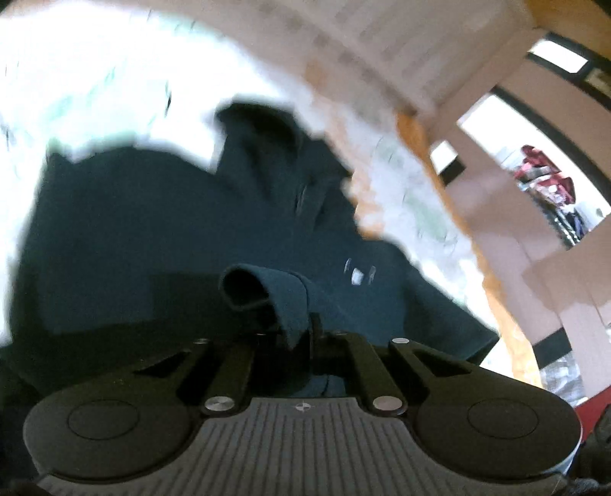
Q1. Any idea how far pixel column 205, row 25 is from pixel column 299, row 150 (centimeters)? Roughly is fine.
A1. 56

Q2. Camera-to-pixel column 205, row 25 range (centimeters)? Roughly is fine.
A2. 52

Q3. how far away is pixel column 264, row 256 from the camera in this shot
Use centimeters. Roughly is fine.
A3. 22

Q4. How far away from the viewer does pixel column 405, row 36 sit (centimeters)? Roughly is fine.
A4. 82

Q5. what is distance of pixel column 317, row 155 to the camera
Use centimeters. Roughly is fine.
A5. 37

